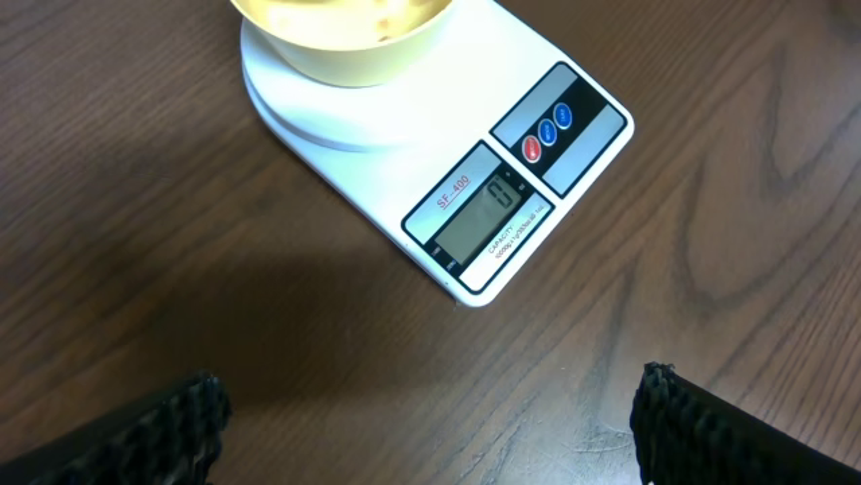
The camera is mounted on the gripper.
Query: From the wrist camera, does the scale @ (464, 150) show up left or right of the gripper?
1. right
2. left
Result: 1
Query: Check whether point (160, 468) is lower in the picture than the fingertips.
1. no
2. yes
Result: 2
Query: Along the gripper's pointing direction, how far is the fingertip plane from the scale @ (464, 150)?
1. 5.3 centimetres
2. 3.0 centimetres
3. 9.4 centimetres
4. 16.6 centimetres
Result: 4
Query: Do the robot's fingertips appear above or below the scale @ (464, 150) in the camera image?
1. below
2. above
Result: 1
